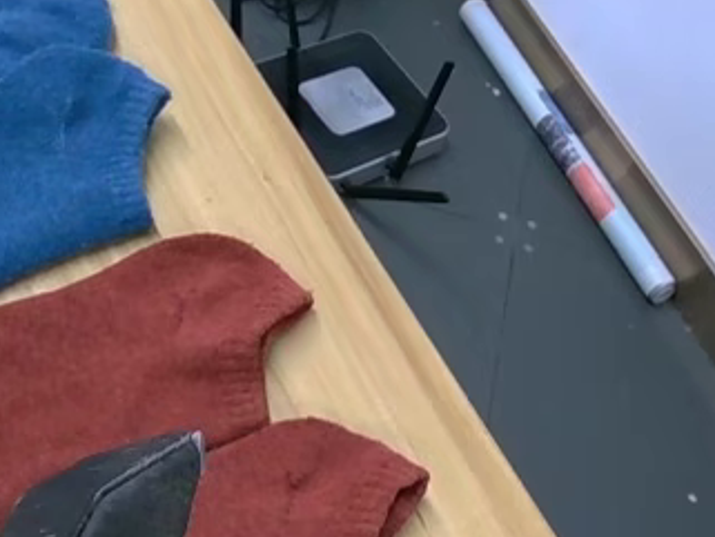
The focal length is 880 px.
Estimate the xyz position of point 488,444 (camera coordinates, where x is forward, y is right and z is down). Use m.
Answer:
(0.345, 0.053, 0.071)

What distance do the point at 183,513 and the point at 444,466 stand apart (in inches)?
9.85

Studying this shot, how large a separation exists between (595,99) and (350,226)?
38.50 inches

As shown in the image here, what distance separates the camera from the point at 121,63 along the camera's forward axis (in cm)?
41.3

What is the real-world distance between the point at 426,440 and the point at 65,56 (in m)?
0.233

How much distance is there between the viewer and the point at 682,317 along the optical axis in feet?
3.930

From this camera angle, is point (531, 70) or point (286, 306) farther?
point (531, 70)

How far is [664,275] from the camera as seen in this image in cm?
116.4

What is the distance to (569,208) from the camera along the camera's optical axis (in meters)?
1.268

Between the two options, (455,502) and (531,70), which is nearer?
(455,502)

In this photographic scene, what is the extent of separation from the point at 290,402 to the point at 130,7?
23.2 centimetres

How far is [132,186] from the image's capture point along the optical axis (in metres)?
0.381

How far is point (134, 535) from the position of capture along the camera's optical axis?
81 mm

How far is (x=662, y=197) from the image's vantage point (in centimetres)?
119.1

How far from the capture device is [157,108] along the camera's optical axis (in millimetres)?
405

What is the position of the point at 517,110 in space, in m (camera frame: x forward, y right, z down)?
(1.362, 0.250, -0.243)

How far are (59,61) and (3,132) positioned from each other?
4.2 cm

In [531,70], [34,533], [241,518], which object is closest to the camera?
[34,533]

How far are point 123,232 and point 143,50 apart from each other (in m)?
0.116

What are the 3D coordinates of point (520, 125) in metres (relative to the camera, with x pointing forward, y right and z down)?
(1.342, 0.250, -0.216)

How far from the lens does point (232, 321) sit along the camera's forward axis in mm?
350

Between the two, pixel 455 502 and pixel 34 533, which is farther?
pixel 455 502

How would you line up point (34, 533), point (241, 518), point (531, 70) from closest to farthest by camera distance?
point (34, 533) → point (241, 518) → point (531, 70)
